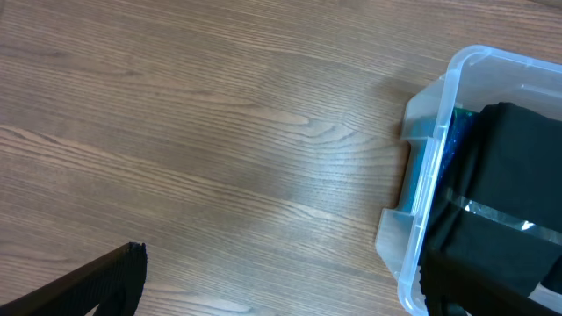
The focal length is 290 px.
lateral correction for the dark garment seen at (504, 171) (centimeters; positive means right) = 25
remaining end effector advance to the dark garment seen at (504, 171) (centimeters) = 21
